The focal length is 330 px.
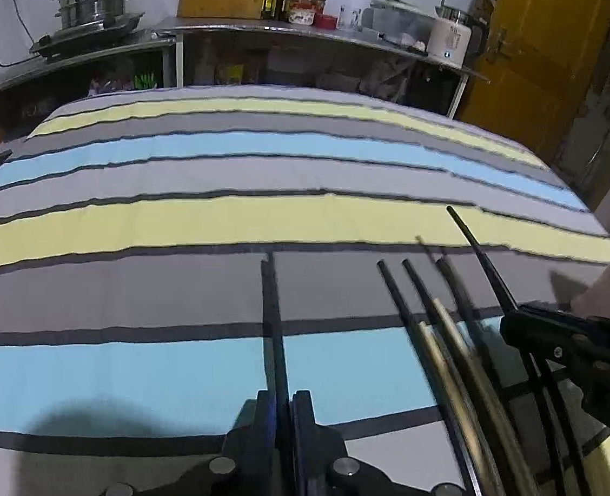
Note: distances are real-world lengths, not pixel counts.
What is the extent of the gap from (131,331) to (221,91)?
33.7 cm

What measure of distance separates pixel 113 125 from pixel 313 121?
20.3 cm

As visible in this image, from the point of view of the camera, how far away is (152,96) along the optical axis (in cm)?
34.9

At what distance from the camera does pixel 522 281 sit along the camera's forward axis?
0.683ft

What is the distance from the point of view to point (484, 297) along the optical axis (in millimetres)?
188

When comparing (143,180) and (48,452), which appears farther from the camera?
(143,180)

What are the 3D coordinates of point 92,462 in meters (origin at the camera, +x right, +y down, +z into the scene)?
(-0.082, 0.078, 0.088)

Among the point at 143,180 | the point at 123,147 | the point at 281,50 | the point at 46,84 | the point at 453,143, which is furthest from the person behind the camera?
the point at 281,50

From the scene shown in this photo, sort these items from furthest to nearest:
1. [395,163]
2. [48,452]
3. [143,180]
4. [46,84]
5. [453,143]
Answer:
[46,84]
[453,143]
[395,163]
[143,180]
[48,452]

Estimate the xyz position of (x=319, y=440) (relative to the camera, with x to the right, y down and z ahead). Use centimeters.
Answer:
(0.5, 5.4, 8.2)

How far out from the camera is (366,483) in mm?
64

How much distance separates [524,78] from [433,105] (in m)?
0.503

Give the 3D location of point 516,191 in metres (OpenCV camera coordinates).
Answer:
(0.244, -0.077, 0.328)

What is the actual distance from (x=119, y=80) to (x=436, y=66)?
1.287 m

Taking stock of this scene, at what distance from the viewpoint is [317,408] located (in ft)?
0.406

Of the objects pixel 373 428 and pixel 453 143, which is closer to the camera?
pixel 373 428

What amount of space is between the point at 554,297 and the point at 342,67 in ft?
4.482

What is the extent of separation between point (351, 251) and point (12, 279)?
0.204 metres

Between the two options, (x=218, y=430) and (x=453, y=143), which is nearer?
(x=218, y=430)

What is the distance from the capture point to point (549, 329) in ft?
0.401

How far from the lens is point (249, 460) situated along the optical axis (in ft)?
0.238

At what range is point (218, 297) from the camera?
0.509ft

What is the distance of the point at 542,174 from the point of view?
0.418 metres
